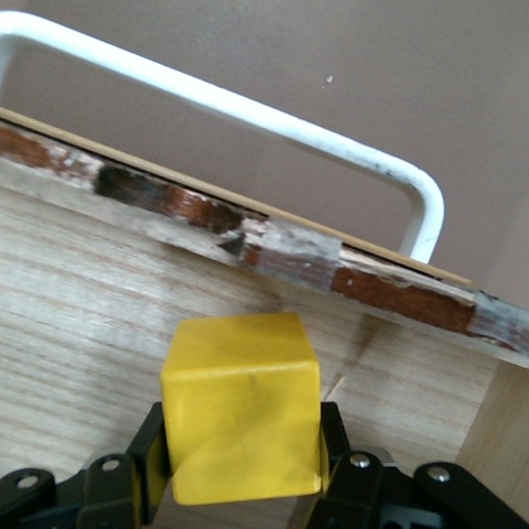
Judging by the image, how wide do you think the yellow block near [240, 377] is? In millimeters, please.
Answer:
47 mm
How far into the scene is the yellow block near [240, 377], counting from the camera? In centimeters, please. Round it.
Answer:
13 cm
